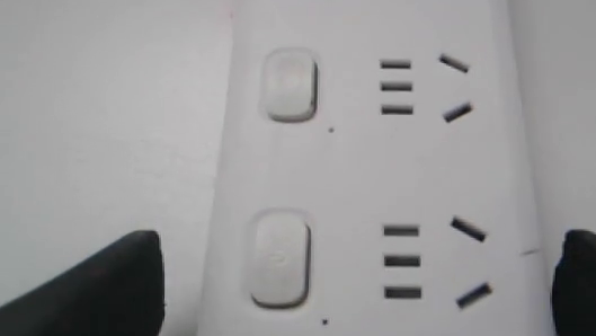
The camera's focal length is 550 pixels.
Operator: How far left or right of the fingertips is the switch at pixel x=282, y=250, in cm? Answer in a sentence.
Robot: The lateral move that lines the hand up with the switch at pixel x=282, y=250 is 1.7 cm left.
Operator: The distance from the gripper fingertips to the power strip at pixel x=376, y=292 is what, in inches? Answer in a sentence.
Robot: The gap from the gripper tips to the power strip at pixel x=376, y=292 is around 0.4 in.
